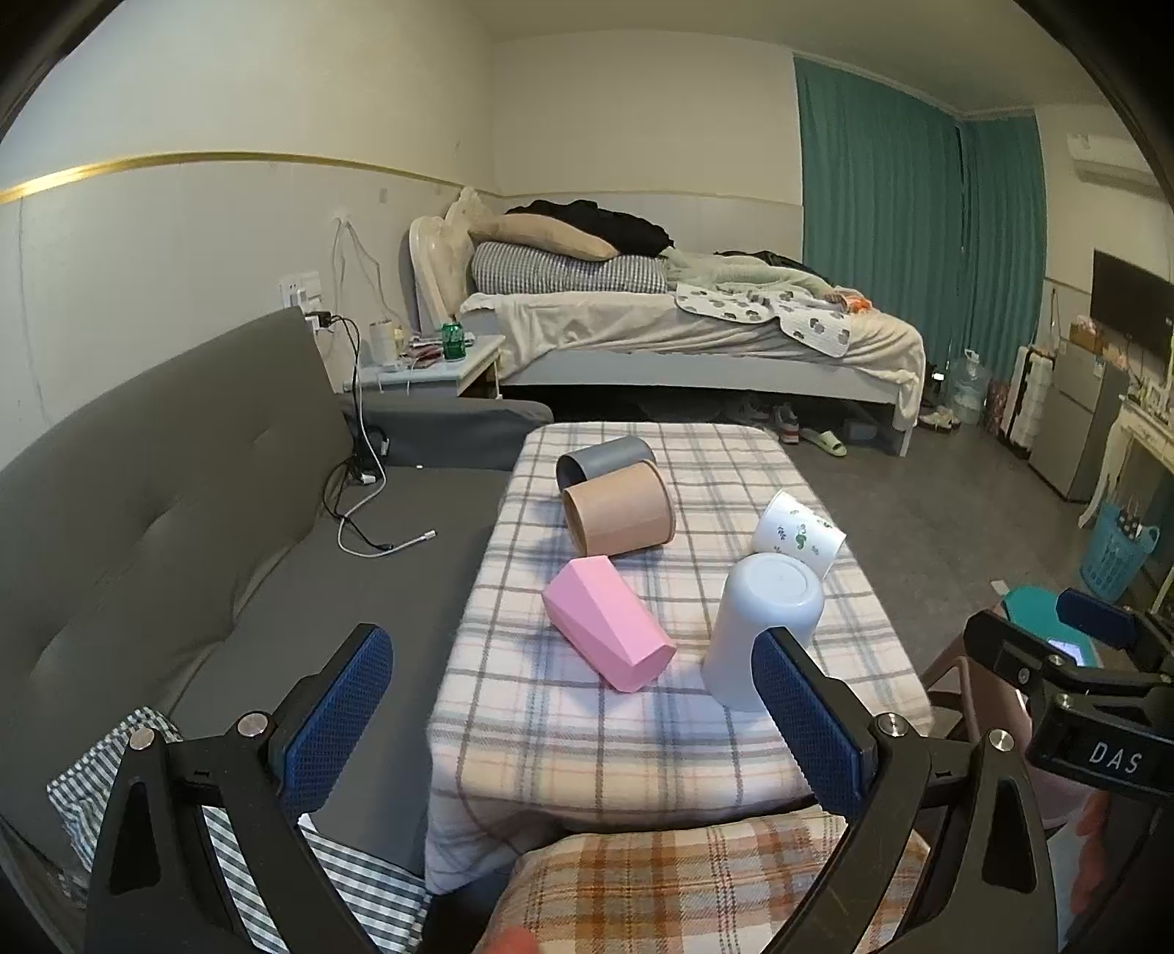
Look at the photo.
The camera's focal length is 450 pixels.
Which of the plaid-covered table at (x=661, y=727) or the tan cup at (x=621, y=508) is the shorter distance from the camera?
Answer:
The plaid-covered table
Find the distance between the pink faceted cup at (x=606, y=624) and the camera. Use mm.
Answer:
Around 307 millimeters
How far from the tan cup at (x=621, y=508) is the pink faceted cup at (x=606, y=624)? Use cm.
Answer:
Around 13.2 centimeters
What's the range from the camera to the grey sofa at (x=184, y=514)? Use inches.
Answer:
Around 21.5 inches
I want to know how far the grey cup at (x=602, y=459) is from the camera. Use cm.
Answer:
Around 49.0 centimeters
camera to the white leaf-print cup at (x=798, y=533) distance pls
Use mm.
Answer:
Around 384 millimeters
